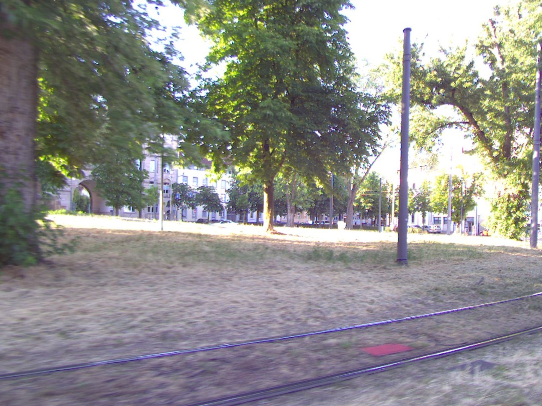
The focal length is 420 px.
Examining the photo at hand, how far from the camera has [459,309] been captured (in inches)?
283

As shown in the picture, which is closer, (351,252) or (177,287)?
(177,287)

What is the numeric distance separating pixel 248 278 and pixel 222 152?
34.6 feet

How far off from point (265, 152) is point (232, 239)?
426cm

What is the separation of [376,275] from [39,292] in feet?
22.0

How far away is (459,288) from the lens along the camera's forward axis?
8994 millimetres

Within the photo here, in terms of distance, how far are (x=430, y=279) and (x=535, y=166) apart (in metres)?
23.7

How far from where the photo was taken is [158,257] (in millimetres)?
10246

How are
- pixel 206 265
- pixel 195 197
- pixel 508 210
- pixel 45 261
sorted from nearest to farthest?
pixel 45 261 < pixel 206 265 < pixel 508 210 < pixel 195 197

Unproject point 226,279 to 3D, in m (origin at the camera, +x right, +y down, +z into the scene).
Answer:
(-0.85, 1.42, 8.10)

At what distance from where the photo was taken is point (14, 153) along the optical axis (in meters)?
7.81

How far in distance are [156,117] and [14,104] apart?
2365mm

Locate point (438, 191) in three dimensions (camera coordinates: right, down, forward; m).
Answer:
(29.00, -1.96, 70.26)

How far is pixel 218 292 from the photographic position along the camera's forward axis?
711cm

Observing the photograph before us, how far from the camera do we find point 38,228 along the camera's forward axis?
25.5 ft

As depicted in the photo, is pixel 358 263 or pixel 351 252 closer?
pixel 358 263

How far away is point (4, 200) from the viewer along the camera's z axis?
7.59 meters

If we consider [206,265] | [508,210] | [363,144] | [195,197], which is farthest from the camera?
[195,197]

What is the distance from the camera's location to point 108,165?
9.53 m

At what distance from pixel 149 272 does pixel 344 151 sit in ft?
37.1

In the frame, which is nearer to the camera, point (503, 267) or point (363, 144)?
point (503, 267)

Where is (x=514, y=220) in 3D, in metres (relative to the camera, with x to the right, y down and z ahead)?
(17.03, 1.16, 28.03)

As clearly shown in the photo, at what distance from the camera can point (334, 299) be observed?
7.40 m
